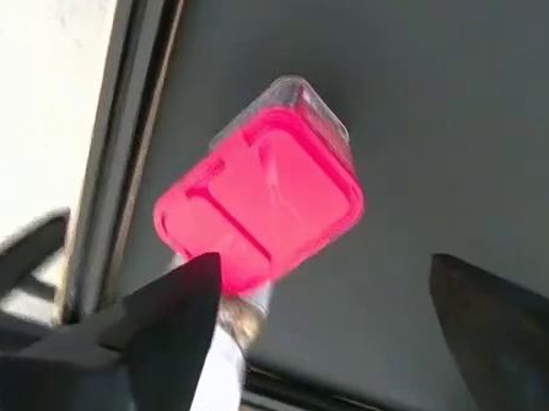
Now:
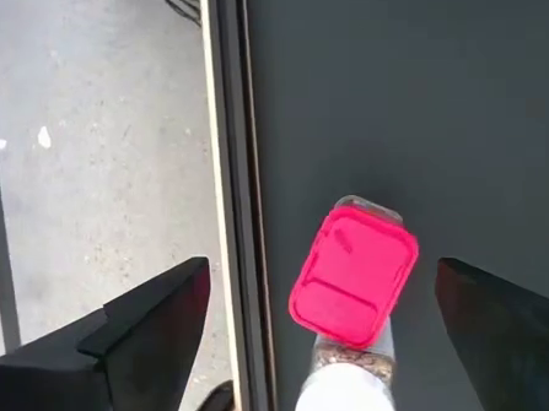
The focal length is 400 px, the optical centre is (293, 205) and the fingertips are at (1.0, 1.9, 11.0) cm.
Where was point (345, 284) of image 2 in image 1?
[246, 219]
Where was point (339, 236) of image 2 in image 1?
[264, 153]
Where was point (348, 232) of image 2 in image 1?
[277, 152]
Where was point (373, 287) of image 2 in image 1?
[281, 238]
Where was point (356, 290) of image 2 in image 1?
[257, 232]
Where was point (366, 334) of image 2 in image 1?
[246, 281]
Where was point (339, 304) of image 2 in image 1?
[226, 239]
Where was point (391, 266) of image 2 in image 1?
[317, 222]
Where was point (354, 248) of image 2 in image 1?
[277, 177]
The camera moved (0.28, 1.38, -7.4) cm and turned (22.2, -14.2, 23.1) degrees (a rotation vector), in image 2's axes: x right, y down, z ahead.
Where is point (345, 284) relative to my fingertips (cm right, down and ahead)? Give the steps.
In image 1: (246, 219)
Lens distortion: small
With the camera's turn undone = (246, 219) rotated by (-22.2, 14.2, -23.1) degrees = (389, 380)
Disparity in y = 380 - 284 = 96 px
Pixels from centre = 380 - 205 = 175 px
Depth = (focal length * move down - pixels from centre * move ahead) / disparity = (400 * 1.38 - 175 * (-7.4)) / 96 = (552 - (-1295)) / 96 = 1847 / 96 = 19.2 cm
Right of the camera = (x - centre x) * depth / focal length = (345 - 293) * 19.2 / 400 = 2.5 cm
Down from the camera = (y - centre y) * depth / focal length = (284 - 205) * 19.2 / 400 = 3.8 cm
Offset = (right, down, depth) - fingertips = (2.5, 3.8, 19.2) - (1.0, 1.9, 11.0) = (1.5, 1.9, 8.2) cm
Between the fingers? no
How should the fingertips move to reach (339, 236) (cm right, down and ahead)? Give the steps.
In image 1: (264, 153)
Lens distortion: small
With the camera's turn undone = (264, 153) rotated by (-22.2, 14.2, -23.1) degrees = (376, 303)
Disparity in y = 303 - 236 = 67 px
Pixels from centre = 303 - 205 = 98 px
Depth = (focal length * move down - pixels from centre * move ahead) / disparity = (400 * 1.38 - 98 * (-7.4)) / 67 = (552 - (-725.2)) / 67 = 1277.2 / 67 = 19.1 cm
Right of the camera = (x - centre x) * depth / focal length = (339 - 293) * 19.1 / 400 = 2.2 cm
Down from the camera = (y - centre y) * depth / focal length = (236 - 205) * 19.1 / 400 = 1.5 cm
Offset = (right, down, depth) - fingertips = (2.2, 1.5, 19.1) - (1.0, 1.9, 11.0) = (1.2, -0.4, 8.1) cm
Between the fingers? no
